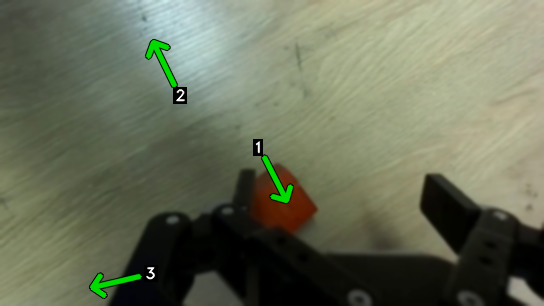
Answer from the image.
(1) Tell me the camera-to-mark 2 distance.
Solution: about 23 cm
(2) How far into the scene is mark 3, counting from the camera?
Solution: about 24 cm
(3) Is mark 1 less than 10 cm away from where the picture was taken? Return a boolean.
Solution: false
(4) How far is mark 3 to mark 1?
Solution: about 17 cm
